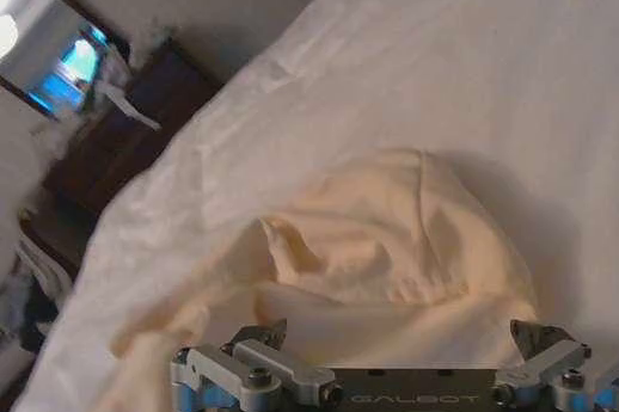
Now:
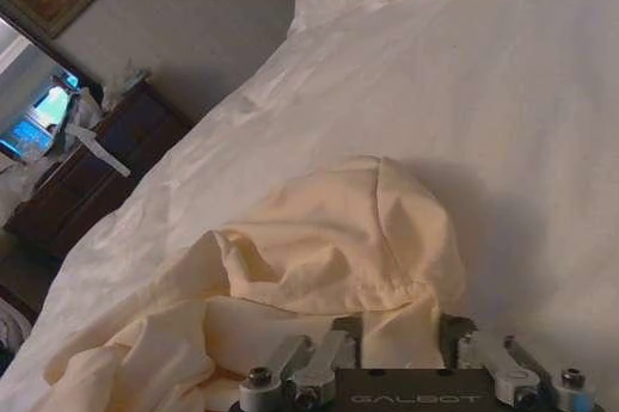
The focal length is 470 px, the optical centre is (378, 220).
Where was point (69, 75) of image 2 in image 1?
[95, 29]
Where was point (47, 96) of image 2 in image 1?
[73, 49]
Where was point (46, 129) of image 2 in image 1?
[75, 85]
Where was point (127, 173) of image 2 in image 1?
[156, 127]
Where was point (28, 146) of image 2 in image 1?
[59, 102]
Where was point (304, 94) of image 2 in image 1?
[337, 67]
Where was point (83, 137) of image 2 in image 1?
[112, 95]
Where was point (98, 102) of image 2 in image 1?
[125, 59]
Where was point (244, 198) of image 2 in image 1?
[279, 173]
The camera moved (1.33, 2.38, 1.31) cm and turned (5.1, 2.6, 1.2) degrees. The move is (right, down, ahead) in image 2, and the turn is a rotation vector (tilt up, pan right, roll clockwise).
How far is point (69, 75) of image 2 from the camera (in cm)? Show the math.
Match in image 1: (95, 29)
Lens distortion: small
With the camera's turn undone = (95, 29) rotated by (-5.1, -2.6, -1.2) degrees = (71, 78)
Disparity in y = 78 - 75 = 3 px, too small to triangulate
Depth by eye ≈ 292.4 cm
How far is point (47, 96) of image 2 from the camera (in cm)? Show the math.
Match in image 1: (73, 49)
Lens distortion: small
With the camera's turn undone = (73, 49) rotated by (-5.1, -2.6, -1.2) degrees = (48, 97)
Disparity in x = 48 - 47 = 1 px, too small to triangulate
Depth by eye ≈ 291.2 cm
